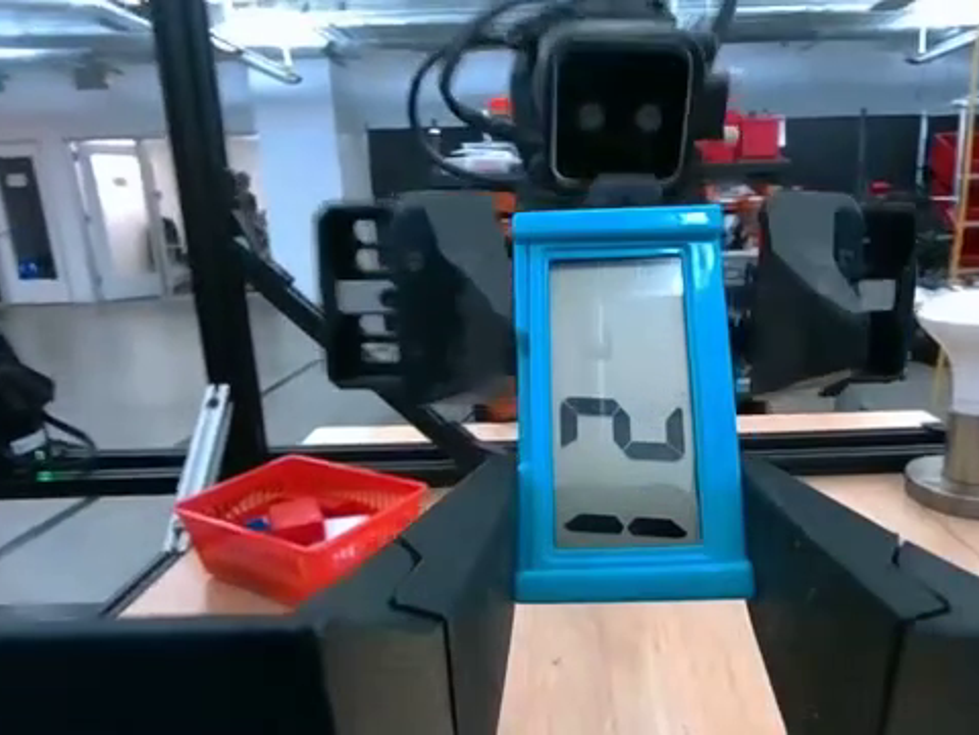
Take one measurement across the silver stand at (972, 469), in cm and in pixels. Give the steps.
Actual size ≈ 8.2 cm
Edge pixels: (968, 516), (977, 417)
Size in the image = √((977 - 968)² + (516 - 417)²) = 99 px
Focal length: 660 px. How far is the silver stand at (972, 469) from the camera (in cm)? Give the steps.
Depth = focal length × actual size / size in the image = 660 × 8.2 / 99 = 54.7 cm
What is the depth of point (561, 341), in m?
0.106
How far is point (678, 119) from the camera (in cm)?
21.1
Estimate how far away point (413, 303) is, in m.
0.176
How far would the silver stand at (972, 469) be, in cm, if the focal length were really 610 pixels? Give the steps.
Depth = focal length × actual size / size in the image = 610 × 8.2 / 99 = 50.5 cm
